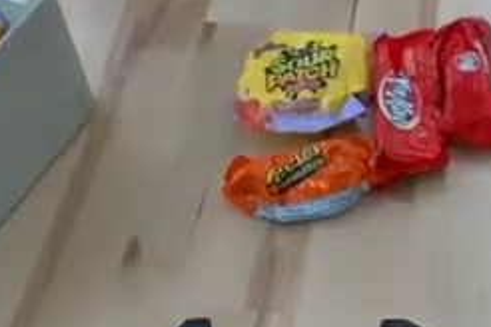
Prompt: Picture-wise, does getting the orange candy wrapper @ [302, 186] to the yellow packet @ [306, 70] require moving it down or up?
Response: Up.

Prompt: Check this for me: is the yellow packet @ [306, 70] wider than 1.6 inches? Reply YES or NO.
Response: YES.

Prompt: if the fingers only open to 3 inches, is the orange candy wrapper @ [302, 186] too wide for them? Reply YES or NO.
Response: NO.

